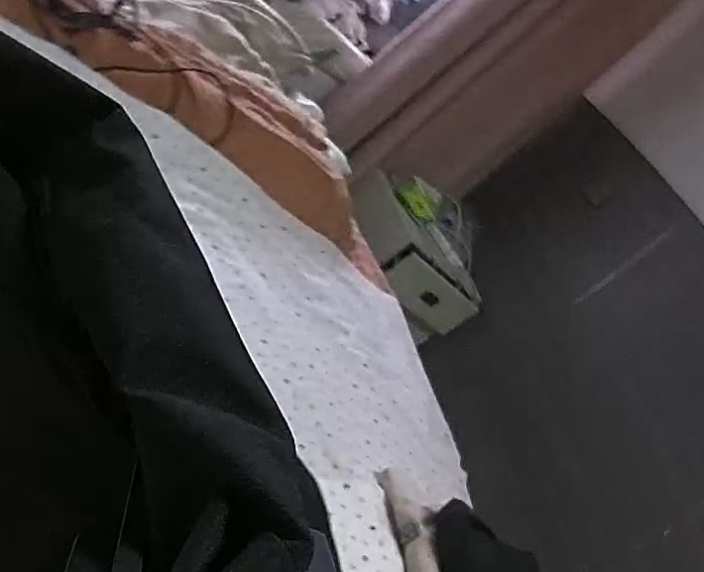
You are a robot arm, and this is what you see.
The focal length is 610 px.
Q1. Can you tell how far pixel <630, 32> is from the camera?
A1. Maybe 186.8 cm.

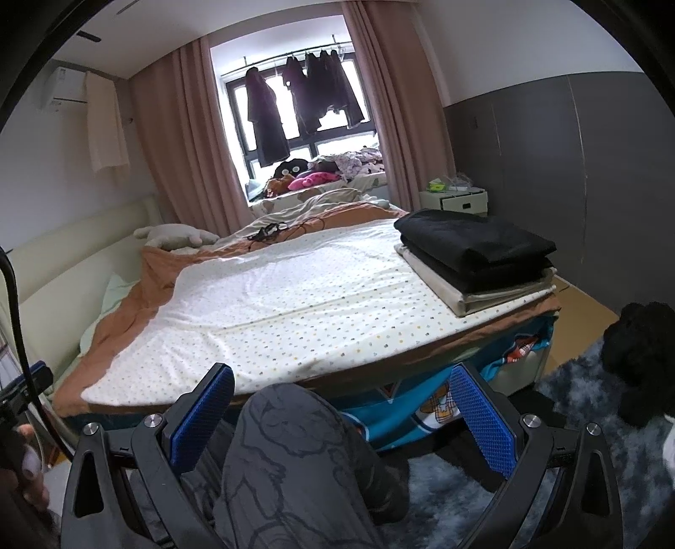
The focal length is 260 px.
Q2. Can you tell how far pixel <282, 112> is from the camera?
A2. Maybe 227.5 cm.

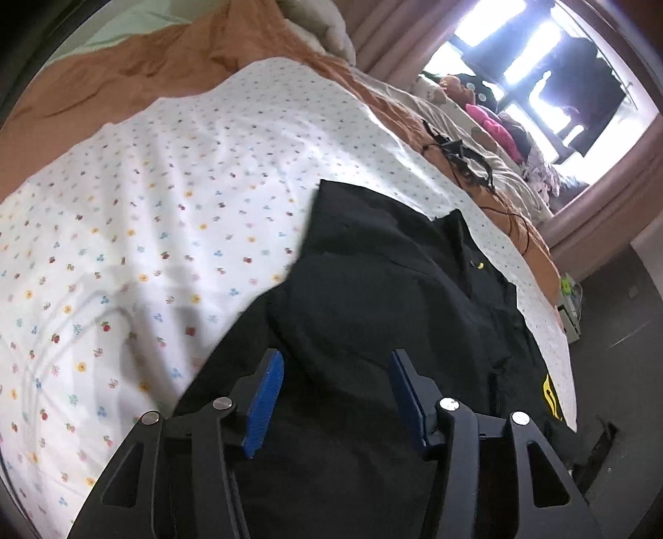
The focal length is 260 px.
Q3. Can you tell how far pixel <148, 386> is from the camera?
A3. Maybe 12.5 cm.

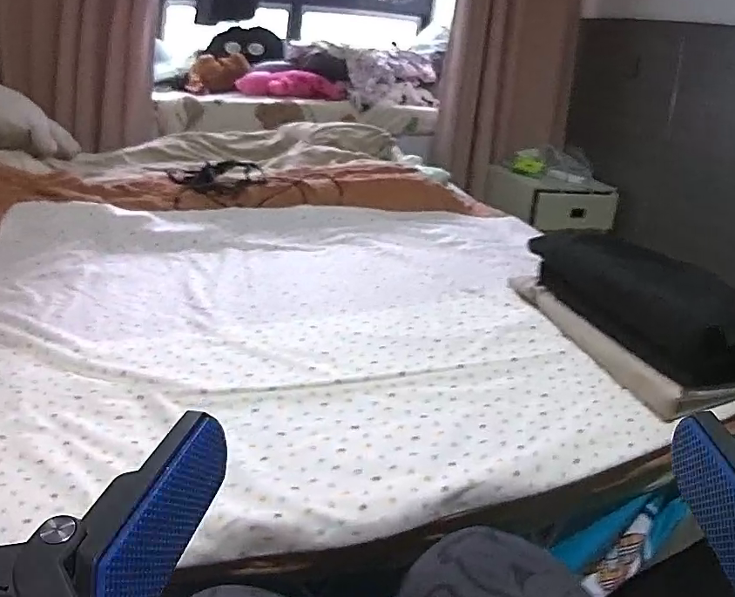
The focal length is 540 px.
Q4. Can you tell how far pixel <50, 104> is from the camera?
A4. Maybe 165.0 cm.

